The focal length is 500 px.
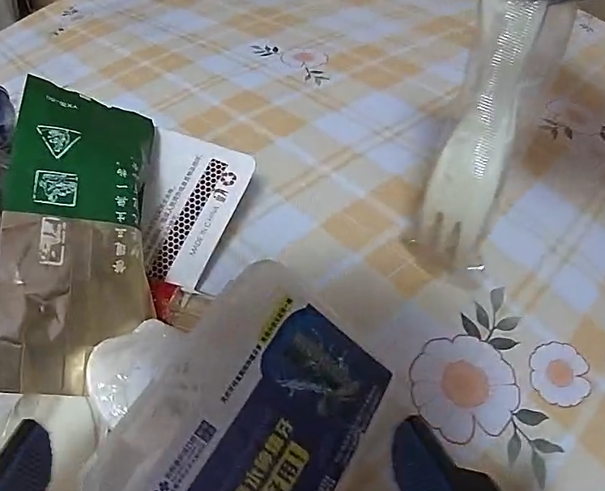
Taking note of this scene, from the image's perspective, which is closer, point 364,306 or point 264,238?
point 364,306

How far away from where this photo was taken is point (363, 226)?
203mm

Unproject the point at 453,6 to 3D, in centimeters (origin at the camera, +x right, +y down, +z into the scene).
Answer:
(14.2, -21.4, 39.7)

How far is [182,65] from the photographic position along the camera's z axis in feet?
0.99

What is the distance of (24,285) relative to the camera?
0.396 feet

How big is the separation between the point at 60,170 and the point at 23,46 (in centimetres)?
30.3

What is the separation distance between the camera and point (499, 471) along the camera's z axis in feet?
0.44

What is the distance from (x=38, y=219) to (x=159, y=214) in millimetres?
57

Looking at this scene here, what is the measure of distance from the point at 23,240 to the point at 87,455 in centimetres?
6.8

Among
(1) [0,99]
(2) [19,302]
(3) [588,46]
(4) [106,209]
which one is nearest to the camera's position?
(2) [19,302]

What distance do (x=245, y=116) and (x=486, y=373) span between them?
0.17 metres

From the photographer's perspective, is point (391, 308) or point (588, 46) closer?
point (391, 308)

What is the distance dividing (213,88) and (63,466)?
22.1cm

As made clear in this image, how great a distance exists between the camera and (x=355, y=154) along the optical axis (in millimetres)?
236

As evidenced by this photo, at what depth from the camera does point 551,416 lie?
0.15 m

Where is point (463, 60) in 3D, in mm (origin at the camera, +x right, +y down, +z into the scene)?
(115, -128, 317)

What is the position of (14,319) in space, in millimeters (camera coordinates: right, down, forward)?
(-76, 19, 116)

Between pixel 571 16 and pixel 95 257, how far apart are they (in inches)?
6.30

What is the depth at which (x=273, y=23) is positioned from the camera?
1.151ft

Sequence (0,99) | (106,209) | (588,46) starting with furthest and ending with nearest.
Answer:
(588,46) → (0,99) → (106,209)

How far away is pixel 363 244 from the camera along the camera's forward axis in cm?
19.6

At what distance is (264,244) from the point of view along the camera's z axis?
7.70 inches

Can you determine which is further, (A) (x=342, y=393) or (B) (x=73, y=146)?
(B) (x=73, y=146)
